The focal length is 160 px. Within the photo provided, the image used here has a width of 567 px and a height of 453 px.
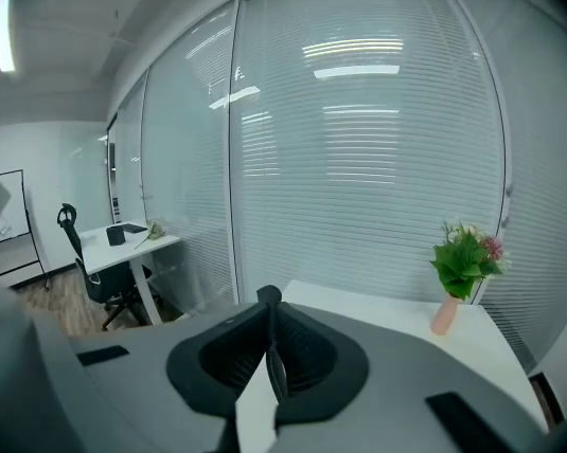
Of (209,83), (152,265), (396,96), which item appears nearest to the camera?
(396,96)

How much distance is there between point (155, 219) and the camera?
3.765 ft

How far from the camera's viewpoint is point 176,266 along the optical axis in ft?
3.716

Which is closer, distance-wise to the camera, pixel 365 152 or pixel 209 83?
pixel 365 152

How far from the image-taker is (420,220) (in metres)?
0.447

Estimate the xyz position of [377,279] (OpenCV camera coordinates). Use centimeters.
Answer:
(35.6, 20.1, 54.3)

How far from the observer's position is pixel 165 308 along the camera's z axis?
51.60 inches

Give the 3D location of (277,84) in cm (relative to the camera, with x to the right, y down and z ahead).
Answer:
(-2.1, -59.6, 53.8)

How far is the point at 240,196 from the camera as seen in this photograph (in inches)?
28.81

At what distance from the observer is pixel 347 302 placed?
520 millimetres

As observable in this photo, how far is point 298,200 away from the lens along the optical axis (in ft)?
2.032

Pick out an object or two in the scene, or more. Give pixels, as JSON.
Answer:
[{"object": "office chair", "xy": [101, 287]}]

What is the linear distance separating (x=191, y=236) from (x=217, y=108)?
77.5 centimetres

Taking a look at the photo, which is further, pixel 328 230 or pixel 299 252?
pixel 299 252

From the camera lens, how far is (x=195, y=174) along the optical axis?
817 mm

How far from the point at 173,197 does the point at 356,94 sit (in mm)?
1170

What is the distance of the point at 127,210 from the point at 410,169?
2542 millimetres

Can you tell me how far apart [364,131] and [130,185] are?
2.112 m
